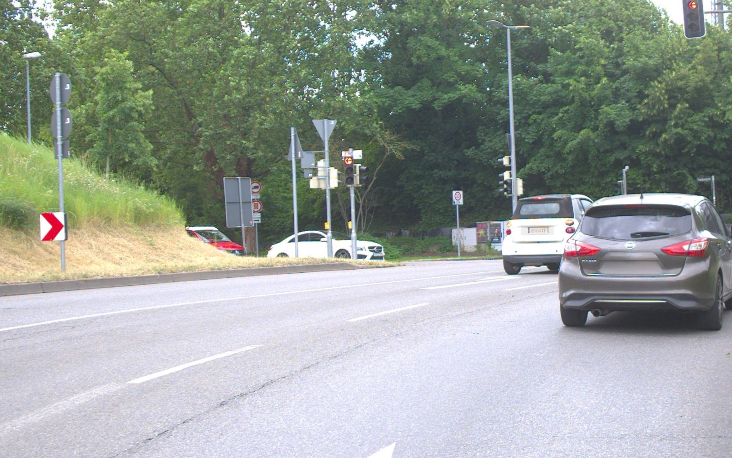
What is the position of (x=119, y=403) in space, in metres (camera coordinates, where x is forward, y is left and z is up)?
(10.63, 1.84, -1.29)

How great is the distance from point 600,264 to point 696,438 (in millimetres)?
5982

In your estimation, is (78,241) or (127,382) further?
(78,241)

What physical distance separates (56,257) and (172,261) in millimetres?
3841

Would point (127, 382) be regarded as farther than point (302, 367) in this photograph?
No

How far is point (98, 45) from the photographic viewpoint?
2495 inches

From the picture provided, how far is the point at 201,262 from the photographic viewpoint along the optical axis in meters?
32.8

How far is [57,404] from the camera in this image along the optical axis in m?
10.5

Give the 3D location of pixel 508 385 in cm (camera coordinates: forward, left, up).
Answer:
(1184, -118, -129)

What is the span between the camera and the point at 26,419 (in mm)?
9676

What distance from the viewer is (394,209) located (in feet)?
244

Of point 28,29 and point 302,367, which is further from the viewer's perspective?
point 28,29

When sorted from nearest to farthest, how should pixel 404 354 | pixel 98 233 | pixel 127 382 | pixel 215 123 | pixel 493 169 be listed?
pixel 127 382
pixel 404 354
pixel 98 233
pixel 215 123
pixel 493 169

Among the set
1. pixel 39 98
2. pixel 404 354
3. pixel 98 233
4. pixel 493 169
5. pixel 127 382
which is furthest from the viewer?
pixel 493 169

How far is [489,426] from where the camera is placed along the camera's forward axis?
381 inches

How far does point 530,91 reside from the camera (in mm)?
61875

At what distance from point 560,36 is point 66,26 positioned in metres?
22.3

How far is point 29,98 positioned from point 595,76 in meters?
24.0

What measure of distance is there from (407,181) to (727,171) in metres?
19.3

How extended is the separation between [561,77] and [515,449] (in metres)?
59.0

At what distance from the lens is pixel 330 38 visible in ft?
240

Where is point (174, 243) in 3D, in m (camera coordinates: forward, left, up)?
(33.40, 4.49, -0.35)

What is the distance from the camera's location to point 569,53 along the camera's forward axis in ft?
201
